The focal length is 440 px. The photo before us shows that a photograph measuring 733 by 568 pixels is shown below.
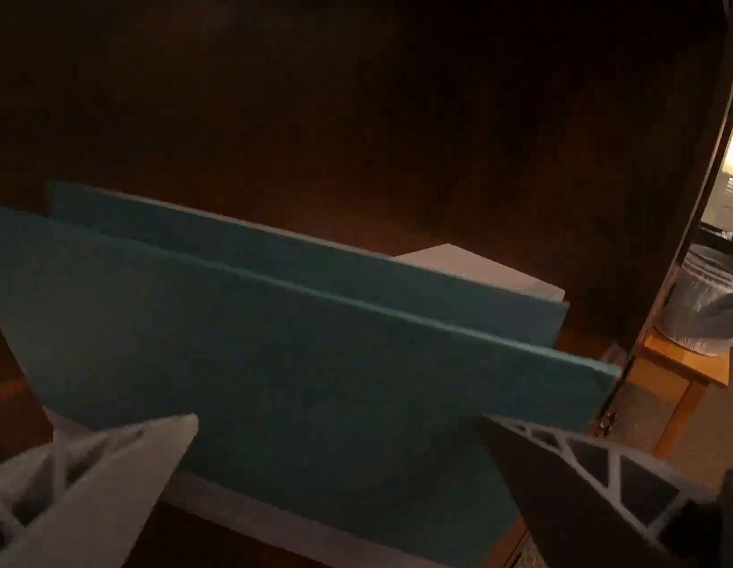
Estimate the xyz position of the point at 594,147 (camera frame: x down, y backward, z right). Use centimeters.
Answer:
(-17.1, -53.5, 28.6)

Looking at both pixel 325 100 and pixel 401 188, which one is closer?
pixel 325 100

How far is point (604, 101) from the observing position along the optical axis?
1.683 ft

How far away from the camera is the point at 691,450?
5.096 ft

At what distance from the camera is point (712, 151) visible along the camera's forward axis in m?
0.432

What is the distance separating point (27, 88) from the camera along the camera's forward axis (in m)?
0.236

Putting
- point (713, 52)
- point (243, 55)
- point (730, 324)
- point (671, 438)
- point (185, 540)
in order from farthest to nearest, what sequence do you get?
point (671, 438)
point (713, 52)
point (243, 55)
point (730, 324)
point (185, 540)

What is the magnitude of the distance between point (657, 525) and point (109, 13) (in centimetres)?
36.0

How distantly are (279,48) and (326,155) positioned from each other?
118mm

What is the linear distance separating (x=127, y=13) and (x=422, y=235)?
0.473 metres

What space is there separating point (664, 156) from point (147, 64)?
0.527 metres

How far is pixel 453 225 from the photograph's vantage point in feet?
2.293

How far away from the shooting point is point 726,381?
1.127 m

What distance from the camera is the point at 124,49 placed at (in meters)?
0.271

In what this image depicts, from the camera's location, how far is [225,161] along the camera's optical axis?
366 millimetres

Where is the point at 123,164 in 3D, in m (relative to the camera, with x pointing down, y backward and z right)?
(-0.090, -0.303, -0.178)

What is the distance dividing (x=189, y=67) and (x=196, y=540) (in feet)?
1.055

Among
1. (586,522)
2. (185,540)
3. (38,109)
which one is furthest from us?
(38,109)

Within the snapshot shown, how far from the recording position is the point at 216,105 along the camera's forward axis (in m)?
0.339

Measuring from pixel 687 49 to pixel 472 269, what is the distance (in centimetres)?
36.3

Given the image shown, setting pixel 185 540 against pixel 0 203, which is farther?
pixel 0 203

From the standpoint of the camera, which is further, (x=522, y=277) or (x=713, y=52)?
(x=522, y=277)

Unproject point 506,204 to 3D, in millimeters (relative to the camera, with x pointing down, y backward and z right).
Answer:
(-117, -649, 209)
